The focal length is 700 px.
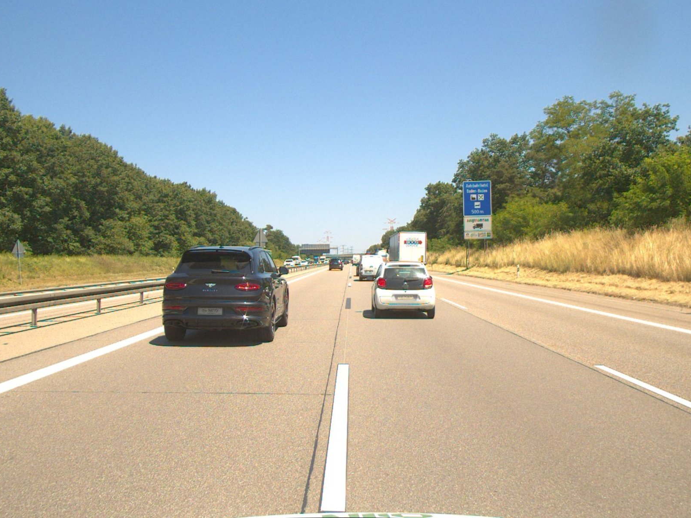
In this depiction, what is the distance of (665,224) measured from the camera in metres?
35.5

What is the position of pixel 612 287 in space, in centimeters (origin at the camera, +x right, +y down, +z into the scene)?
(1183, 121, 3099)

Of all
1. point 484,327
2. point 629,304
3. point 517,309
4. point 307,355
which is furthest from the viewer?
point 629,304

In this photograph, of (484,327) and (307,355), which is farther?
(484,327)

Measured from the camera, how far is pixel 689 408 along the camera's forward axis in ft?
23.2

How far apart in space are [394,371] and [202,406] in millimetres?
3081

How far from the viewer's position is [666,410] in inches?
276

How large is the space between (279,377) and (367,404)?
195 centimetres

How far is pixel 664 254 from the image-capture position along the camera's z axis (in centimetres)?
3086

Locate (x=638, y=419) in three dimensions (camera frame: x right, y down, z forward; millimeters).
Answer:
(2728, 1427, 6531)

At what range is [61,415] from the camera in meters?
6.86

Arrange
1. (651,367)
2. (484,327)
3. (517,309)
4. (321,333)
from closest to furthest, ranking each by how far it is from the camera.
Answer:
(651,367) < (321,333) < (484,327) < (517,309)

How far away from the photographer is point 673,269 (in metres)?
29.0

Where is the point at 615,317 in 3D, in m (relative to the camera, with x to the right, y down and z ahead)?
(7.04, 1.44, 18.25)

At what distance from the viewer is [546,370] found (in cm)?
942

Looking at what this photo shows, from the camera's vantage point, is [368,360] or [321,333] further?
[321,333]

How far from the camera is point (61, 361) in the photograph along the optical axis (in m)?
10.1

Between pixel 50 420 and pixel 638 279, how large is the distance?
94.2 feet

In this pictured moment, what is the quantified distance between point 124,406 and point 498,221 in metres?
66.7

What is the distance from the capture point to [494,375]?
901 centimetres

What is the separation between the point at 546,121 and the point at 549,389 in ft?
226

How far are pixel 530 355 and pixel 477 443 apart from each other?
5.48 meters
